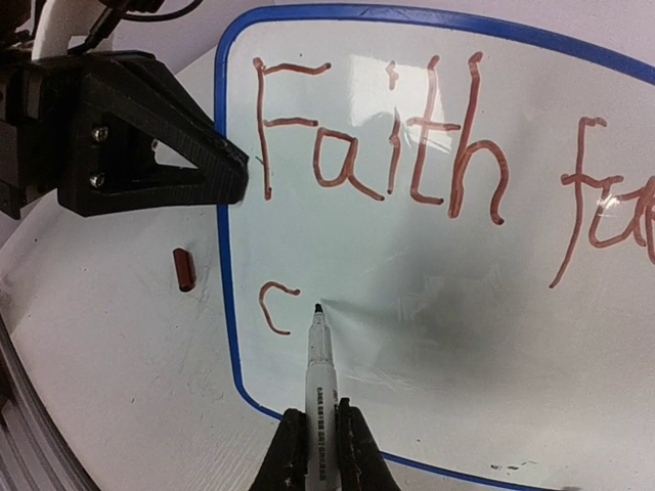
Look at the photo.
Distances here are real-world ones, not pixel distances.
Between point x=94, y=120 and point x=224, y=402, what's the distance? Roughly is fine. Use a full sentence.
A straight line from point x=94, y=120 to point x=224, y=402 would be 202 mm long.

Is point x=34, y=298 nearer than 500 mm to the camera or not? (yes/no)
Yes.

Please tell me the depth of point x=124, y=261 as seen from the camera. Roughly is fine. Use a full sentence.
From the lens, point x=124, y=261 is about 319 mm away.

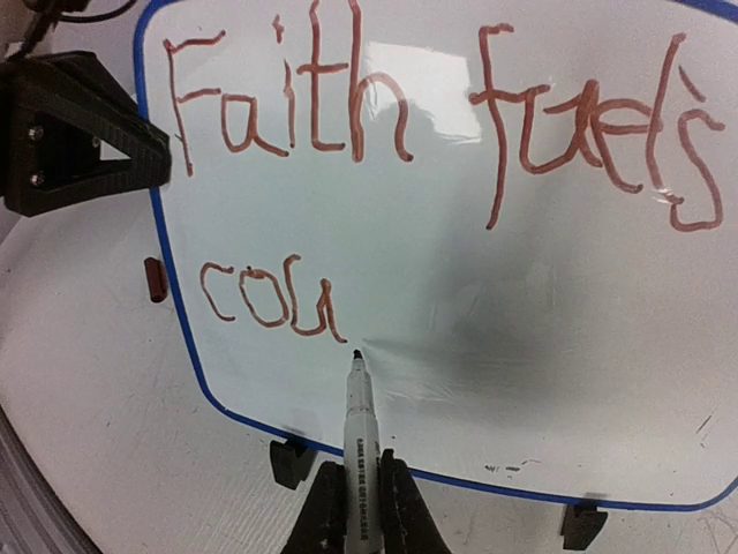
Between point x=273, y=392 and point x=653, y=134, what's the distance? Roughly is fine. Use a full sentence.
A straight line from point x=273, y=392 to point x=653, y=134 would be 183 mm long.

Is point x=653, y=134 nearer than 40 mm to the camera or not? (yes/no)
No.

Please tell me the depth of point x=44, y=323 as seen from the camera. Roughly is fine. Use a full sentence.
From the lens, point x=44, y=323 is about 305 mm away.

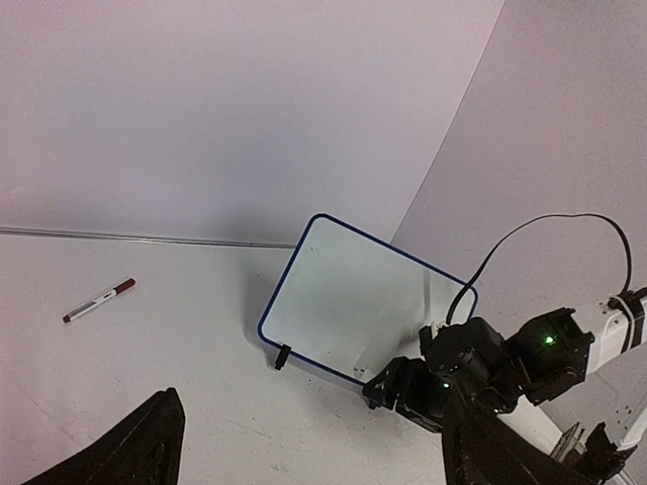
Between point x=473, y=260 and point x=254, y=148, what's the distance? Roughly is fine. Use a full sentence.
A straight line from point x=473, y=260 to point x=254, y=148 would be 602 mm long.

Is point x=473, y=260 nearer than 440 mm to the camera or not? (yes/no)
No.

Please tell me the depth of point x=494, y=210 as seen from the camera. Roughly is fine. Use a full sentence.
From the lens, point x=494, y=210 is about 781 mm away.

